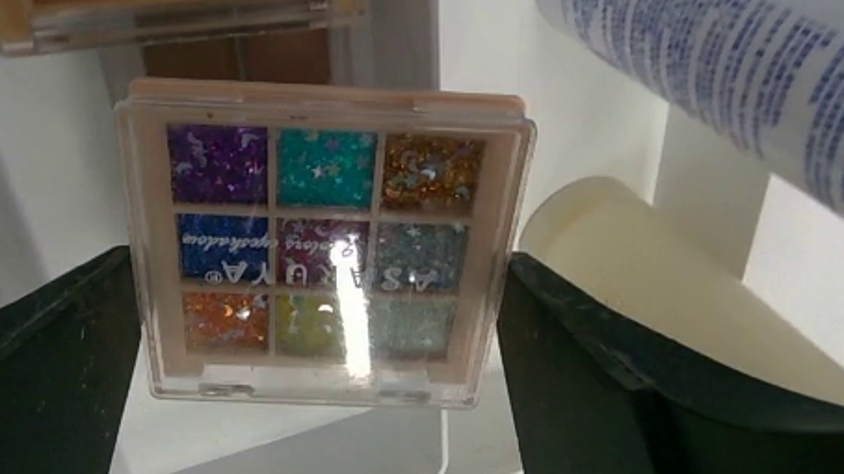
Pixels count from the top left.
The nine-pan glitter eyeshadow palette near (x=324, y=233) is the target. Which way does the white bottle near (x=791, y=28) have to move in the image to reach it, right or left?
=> Left.
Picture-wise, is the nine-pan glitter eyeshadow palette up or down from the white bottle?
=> Down.
